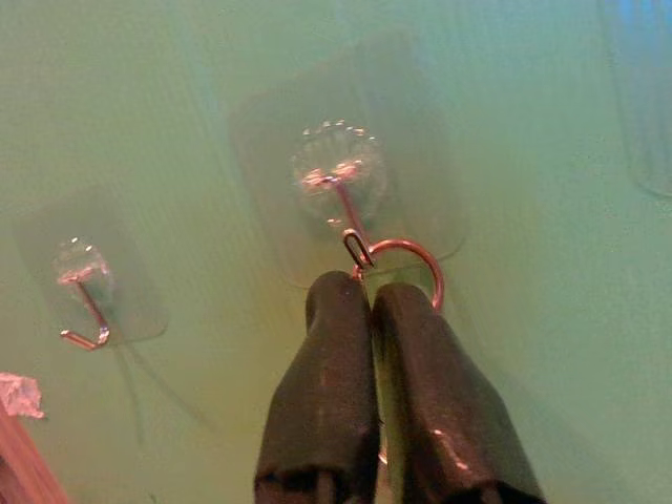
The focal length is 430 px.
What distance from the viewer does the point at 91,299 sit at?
155mm

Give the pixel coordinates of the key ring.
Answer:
[404,271]

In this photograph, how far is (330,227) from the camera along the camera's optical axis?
0.383ft

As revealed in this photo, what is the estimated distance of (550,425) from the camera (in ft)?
0.378

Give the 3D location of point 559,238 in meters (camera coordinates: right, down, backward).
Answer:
(0.051, -0.003, -0.099)

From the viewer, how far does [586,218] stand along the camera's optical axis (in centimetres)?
9.6

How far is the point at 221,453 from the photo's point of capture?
0.164 m

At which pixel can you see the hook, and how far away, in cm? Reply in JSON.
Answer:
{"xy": [352, 225], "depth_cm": 11.5}

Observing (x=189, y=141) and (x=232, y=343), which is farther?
(x=232, y=343)

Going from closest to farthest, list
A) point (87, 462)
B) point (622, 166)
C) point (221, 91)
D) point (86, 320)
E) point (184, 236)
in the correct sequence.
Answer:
point (622, 166) → point (221, 91) → point (184, 236) → point (86, 320) → point (87, 462)

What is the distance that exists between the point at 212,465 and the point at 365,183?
13.1 cm

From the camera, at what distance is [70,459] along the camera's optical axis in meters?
0.198

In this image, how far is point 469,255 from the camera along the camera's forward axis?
0.108m

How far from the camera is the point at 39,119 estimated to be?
135 millimetres

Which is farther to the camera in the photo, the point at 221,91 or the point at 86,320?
the point at 86,320

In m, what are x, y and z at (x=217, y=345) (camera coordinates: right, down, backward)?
(-0.041, 0.032, -0.145)

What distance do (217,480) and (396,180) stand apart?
0.142 m

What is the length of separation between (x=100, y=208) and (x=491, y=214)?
0.121m

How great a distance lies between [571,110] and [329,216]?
6.1cm
